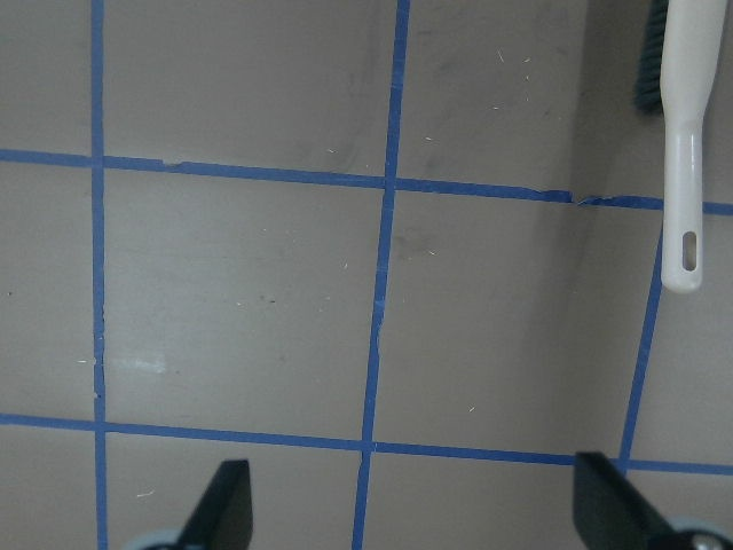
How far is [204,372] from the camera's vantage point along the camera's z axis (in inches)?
18.68

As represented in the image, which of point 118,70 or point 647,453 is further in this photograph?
point 647,453

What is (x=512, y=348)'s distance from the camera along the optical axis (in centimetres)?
46.9

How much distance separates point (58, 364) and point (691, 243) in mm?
521

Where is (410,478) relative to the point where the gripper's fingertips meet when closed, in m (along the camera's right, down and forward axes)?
(0.027, 0.129, 0.333)

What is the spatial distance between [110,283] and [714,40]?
50.4cm

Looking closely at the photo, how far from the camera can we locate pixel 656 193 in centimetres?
44.3

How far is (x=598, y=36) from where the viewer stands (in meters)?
0.419

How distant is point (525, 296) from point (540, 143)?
0.421ft

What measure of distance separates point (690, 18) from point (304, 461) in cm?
46.6

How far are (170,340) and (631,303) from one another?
0.405 m

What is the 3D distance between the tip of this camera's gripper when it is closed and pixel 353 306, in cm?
30.5

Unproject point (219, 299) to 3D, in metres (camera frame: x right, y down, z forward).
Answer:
(-0.129, 0.020, 0.462)

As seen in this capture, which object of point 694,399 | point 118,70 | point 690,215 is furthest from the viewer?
point 694,399

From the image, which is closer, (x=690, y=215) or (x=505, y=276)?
(x=690, y=215)

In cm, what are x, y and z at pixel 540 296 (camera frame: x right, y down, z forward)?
(14.9, 1.7, 46.0)

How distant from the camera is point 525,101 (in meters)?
0.429

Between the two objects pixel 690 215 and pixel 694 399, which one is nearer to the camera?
pixel 690 215

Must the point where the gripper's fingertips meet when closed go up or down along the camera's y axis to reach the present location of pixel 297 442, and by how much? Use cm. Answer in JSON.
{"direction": "down", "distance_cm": 9.4}

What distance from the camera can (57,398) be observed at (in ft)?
1.575

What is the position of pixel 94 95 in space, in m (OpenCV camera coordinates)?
(-0.222, -0.147, 0.430)

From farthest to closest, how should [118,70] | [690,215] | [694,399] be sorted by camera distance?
[694,399], [118,70], [690,215]

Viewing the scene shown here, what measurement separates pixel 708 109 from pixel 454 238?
22.9 cm

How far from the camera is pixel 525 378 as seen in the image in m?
0.474

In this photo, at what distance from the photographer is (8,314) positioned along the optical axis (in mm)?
465

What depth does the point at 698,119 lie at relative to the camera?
14.80 inches

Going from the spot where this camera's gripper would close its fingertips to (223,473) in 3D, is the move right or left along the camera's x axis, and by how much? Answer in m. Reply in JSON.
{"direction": "left", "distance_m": 0.050}
